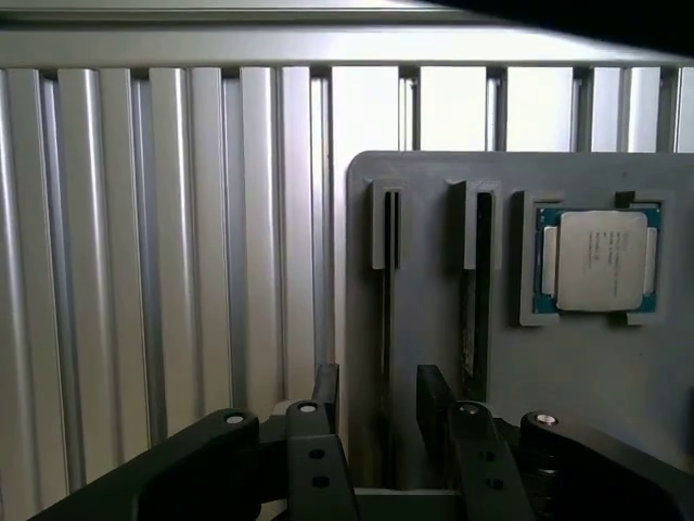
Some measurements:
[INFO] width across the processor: 5 cm
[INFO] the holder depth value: 19 cm
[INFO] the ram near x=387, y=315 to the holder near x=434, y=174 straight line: 7 cm
